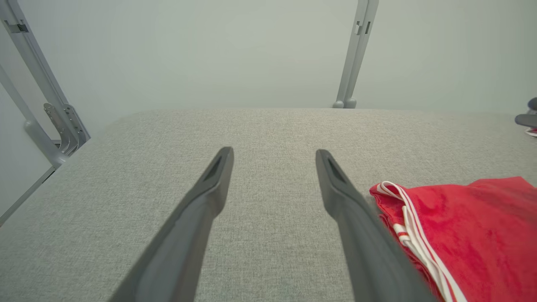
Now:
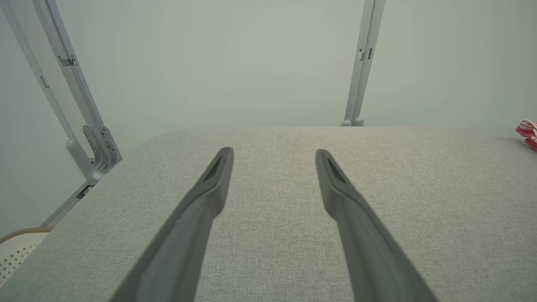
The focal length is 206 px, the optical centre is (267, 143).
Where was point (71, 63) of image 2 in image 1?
[22, 30]
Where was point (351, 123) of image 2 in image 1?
[343, 104]
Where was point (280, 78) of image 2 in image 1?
[268, 52]
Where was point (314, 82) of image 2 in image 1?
[306, 57]
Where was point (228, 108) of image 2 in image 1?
[210, 85]
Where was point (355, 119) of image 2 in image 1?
[347, 100]
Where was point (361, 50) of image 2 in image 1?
[358, 23]
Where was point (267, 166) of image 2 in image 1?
[254, 156]
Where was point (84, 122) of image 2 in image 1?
[45, 100]
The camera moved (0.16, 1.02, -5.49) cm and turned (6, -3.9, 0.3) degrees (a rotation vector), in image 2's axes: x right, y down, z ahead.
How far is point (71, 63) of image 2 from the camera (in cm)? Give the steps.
In image 1: (22, 30)
Lens distortion: too large to triangulate
Depth ≈ 66.2 cm
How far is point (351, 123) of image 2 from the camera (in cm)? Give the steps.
In image 1: (343, 104)
Lens distortion: small
Corrected for the turn = (343, 104) rotated by (-6, 3.9, -0.3) degrees = (358, 125)
Shift in x = 358 − 351 = 7 px, too small to triangulate
Depth ≈ 79.8 cm
